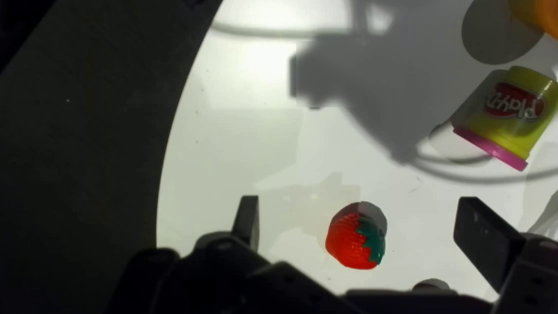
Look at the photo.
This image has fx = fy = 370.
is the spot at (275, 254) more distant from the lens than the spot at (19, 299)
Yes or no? No
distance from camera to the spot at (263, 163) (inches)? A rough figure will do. 12 in
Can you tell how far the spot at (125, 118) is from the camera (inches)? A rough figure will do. 46 in
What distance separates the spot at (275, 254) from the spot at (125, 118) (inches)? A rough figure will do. 39 in
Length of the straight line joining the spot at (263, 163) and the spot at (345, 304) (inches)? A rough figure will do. 9 in
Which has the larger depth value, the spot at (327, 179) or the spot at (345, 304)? The spot at (327, 179)
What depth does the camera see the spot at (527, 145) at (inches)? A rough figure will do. 9 in
